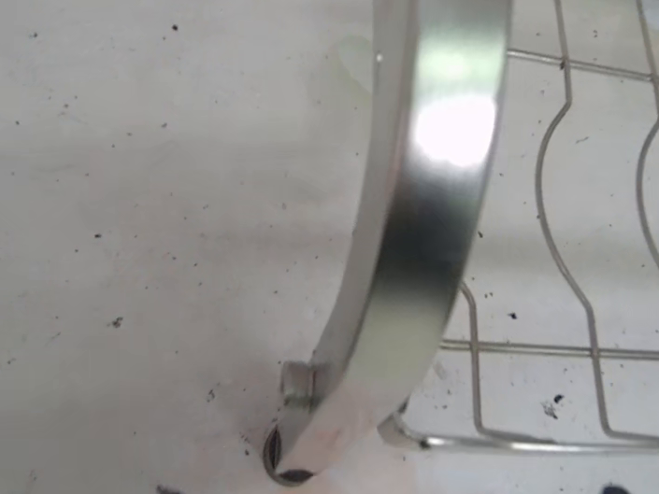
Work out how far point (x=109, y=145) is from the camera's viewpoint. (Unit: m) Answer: The camera is 0.209 m from point (x=109, y=145).
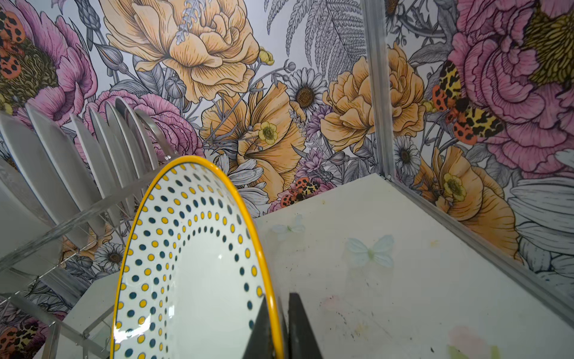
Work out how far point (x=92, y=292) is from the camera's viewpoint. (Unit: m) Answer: The camera is 0.705 m from point (x=92, y=292).
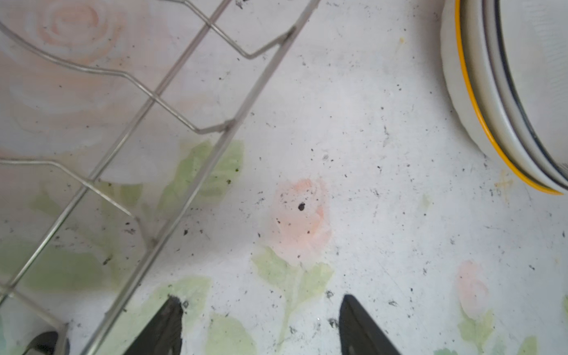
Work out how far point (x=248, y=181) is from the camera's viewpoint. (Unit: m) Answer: The camera is 0.157 m from point (x=248, y=181).
